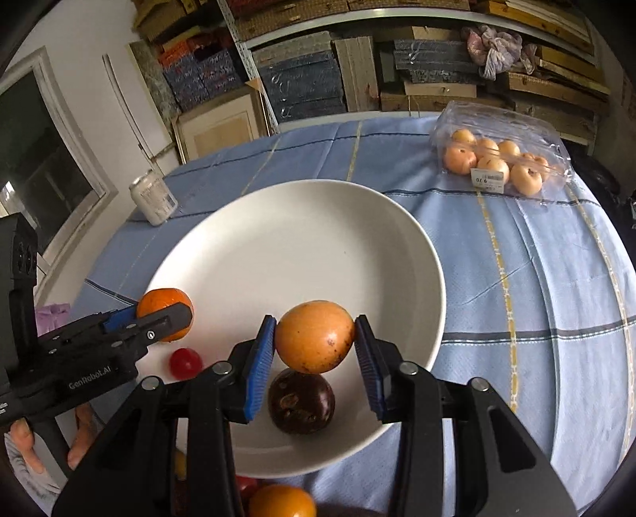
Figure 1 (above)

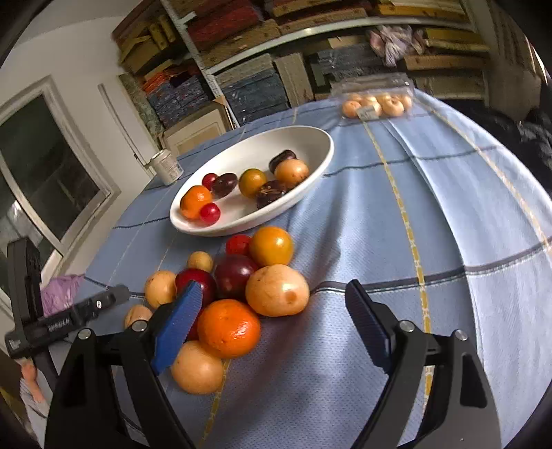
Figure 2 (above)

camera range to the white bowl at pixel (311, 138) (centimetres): 30.5
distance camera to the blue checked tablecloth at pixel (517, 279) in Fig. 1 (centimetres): 14.7
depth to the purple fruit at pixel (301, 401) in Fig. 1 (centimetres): 11.3
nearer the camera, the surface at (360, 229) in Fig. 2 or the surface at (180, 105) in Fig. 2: surface at (360, 229) in Fig. 2
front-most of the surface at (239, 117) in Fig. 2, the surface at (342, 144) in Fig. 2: surface at (342, 144) in Fig. 2
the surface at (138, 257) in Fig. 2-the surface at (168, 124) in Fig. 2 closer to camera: surface at (138, 257) in Fig. 2
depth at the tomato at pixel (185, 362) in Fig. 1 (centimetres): 14.7
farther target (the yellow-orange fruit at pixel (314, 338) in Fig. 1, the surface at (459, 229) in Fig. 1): surface at (459, 229) in Fig. 1
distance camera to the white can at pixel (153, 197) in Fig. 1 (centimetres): 33.0
